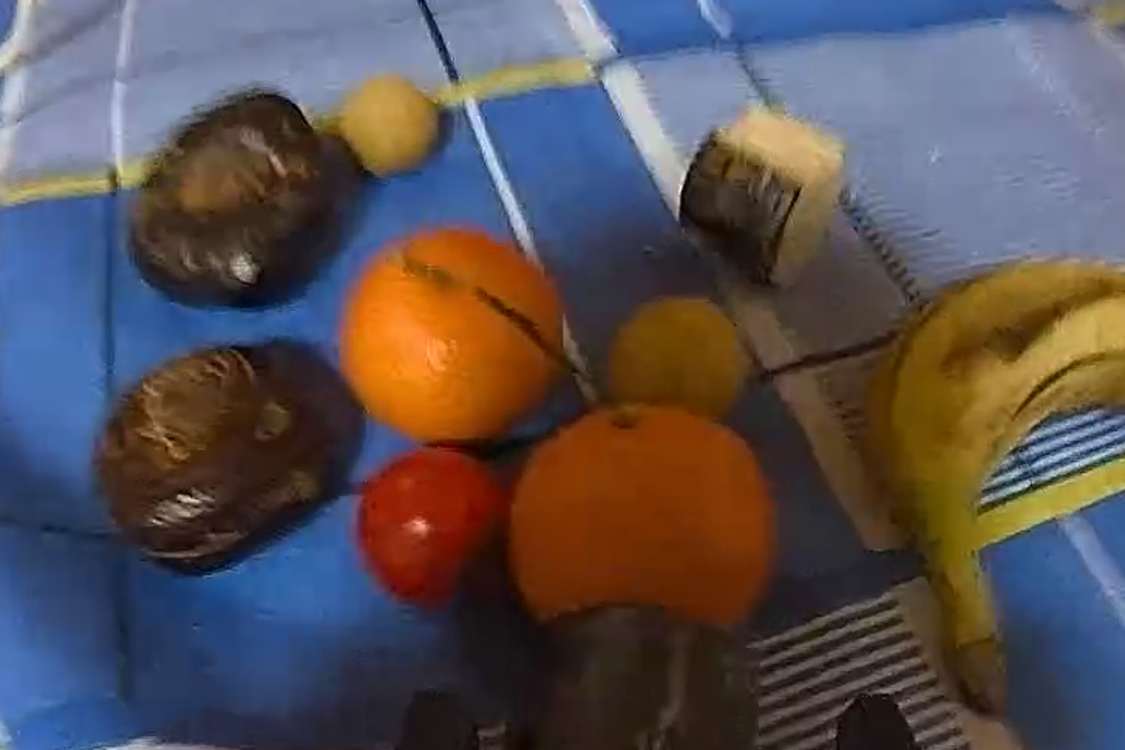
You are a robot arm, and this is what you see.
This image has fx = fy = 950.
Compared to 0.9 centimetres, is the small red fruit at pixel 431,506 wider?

Yes.

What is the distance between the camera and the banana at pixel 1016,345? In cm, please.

Approximately 16.8 centimetres.

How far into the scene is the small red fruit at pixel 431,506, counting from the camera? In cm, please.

Approximately 14.4 centimetres.

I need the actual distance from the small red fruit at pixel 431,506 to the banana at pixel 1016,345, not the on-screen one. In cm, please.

Approximately 10.9 centimetres.

